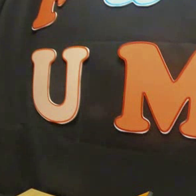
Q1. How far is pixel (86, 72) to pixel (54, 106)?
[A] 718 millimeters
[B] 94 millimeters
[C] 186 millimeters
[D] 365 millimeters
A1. C

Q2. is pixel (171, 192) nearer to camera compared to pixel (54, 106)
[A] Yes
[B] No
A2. A

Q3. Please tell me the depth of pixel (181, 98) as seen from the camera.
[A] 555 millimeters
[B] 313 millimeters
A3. A

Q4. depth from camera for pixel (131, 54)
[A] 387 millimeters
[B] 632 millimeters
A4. B

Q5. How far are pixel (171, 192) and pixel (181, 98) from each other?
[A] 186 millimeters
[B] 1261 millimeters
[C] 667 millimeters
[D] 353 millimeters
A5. D

